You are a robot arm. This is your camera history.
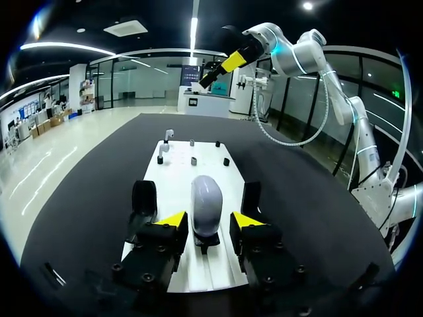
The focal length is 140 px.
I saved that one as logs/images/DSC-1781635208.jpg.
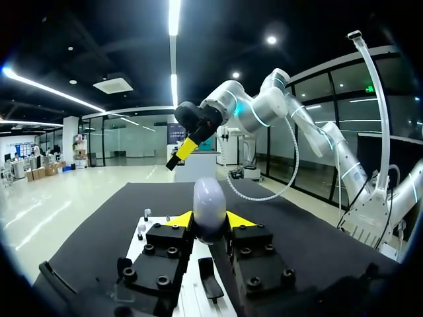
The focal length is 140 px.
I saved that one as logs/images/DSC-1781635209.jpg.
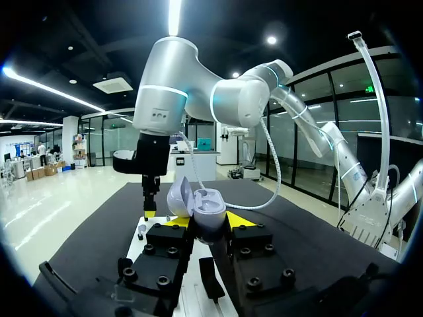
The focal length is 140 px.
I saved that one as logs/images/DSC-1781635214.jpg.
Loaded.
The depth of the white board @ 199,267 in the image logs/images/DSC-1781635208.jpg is 9.6 cm.
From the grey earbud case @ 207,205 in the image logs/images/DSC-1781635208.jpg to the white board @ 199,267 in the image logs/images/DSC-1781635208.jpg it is 6.3 cm.
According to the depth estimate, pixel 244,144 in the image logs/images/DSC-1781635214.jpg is 336.1 cm from the camera.
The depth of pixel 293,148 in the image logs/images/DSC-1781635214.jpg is 264.3 cm.
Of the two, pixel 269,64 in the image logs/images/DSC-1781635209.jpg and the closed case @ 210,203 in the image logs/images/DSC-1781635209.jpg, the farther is pixel 269,64 in the image logs/images/DSC-1781635209.jpg.
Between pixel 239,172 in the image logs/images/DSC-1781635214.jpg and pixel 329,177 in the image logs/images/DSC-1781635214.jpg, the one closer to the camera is pixel 329,177 in the image logs/images/DSC-1781635214.jpg.
